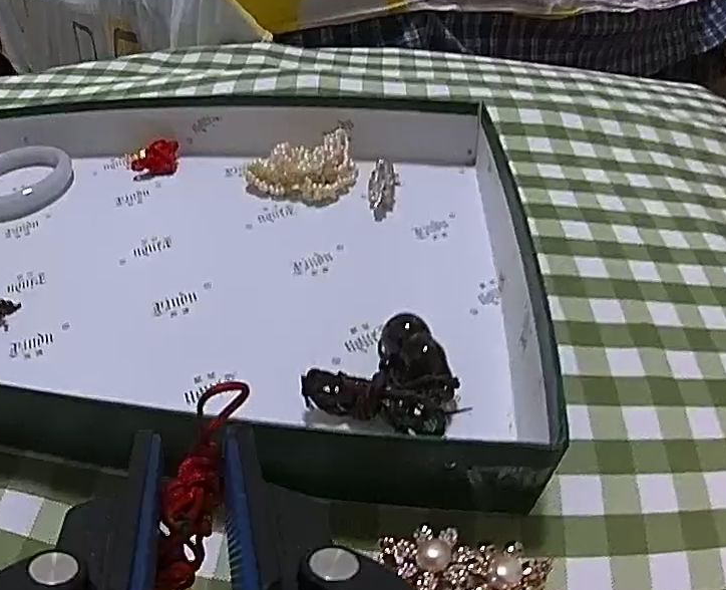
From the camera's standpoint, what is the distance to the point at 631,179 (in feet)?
1.102

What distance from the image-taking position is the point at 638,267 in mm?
270

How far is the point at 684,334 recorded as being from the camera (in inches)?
9.33

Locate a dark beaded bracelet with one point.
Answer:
(396,382)

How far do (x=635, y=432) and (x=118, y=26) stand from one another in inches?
28.62

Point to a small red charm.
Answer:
(157, 157)

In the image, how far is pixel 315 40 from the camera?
1.921ft

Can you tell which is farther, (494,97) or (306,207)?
(494,97)

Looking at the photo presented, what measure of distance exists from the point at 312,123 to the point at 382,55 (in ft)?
0.808

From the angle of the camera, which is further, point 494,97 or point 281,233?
point 494,97

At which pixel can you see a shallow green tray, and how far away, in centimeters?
[531, 252], 21.1 centimeters

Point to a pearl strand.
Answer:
[306, 174]

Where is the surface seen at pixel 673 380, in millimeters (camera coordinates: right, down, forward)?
(124, 32, 217)

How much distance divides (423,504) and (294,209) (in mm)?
163

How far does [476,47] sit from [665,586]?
0.690 meters

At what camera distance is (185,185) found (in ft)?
1.001

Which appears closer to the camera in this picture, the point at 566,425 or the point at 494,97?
the point at 566,425

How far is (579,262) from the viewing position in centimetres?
27.1

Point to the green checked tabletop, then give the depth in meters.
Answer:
[712, 312], 0.249 meters

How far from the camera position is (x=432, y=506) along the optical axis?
0.567 feet

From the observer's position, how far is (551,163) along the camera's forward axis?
34.2 cm

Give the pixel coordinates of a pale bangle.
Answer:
(15, 197)

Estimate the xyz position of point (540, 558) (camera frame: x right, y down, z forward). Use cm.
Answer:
(5.6, 7.4, 16.3)
